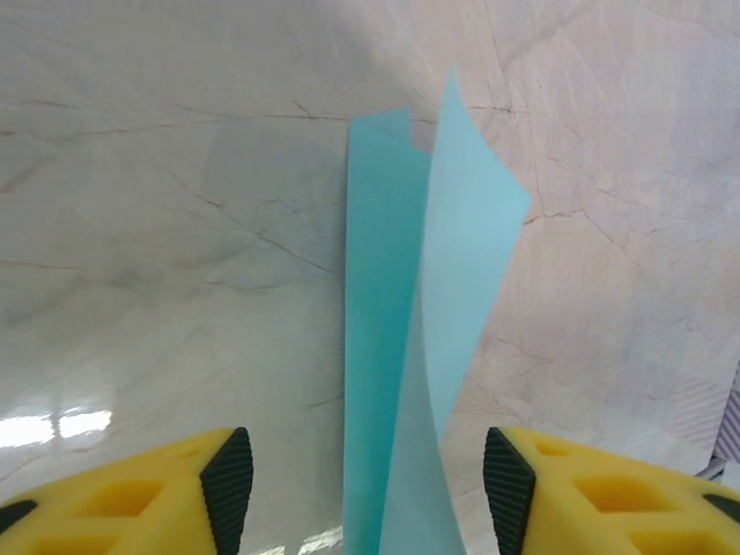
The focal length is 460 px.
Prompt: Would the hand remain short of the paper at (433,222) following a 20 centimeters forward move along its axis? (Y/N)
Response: N.

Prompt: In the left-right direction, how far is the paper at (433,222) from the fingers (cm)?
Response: 2.6 centimeters right.

